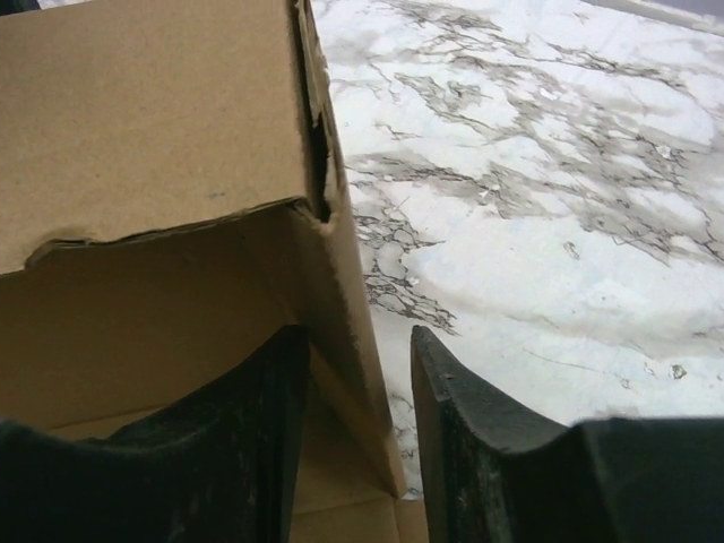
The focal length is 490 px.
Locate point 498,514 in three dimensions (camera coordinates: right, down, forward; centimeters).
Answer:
(1.5, 2.7, 5.3)

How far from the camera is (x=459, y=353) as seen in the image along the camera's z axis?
237 millimetres

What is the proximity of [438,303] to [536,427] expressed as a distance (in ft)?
0.596

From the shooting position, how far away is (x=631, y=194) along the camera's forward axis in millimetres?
282

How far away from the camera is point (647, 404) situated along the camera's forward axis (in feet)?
0.699

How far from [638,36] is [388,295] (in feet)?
0.981

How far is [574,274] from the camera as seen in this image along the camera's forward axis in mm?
256

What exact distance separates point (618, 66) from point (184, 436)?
0.394 meters

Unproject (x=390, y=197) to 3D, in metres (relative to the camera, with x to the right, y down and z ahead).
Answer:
(0.018, -0.045, 0.300)

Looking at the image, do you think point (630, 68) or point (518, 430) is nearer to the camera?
point (518, 430)

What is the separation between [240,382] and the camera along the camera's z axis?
9.7 centimetres

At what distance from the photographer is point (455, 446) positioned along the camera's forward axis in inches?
2.68

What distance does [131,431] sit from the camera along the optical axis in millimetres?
74

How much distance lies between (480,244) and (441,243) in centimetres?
2.1

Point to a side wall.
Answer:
[351,294]

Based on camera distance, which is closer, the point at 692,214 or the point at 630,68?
the point at 692,214

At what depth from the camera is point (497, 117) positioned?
0.332m

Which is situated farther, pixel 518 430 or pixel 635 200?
pixel 635 200
